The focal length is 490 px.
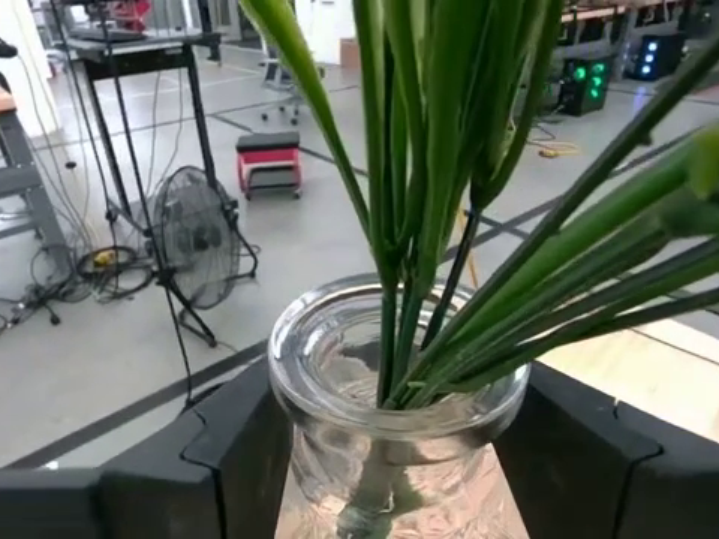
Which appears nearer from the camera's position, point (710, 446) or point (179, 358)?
point (710, 446)

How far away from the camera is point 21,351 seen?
5.732 feet

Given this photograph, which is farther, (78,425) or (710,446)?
(78,425)

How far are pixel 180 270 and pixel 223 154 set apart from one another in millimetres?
1614

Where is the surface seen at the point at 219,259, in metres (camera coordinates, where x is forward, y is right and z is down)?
(1.848, -0.542, -0.038)

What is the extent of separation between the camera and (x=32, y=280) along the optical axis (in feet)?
7.034

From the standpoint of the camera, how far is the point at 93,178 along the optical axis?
2.803m

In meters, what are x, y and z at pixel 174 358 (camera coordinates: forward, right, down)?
(1.666, -0.651, 0.312)

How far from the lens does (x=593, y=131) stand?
10.537ft

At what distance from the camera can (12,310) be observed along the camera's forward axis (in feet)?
6.410

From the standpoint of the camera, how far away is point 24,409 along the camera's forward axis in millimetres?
1508

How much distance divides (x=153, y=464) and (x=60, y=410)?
1.770 meters

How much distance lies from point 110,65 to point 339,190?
1.250 m

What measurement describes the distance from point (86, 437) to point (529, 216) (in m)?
2.031

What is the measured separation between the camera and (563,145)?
305.6 centimetres

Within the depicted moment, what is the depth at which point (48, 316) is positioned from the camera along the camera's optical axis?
75.44 inches

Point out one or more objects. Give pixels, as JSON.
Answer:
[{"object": "clear glass vase", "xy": [442, 472]}]

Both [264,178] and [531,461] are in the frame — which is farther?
[264,178]
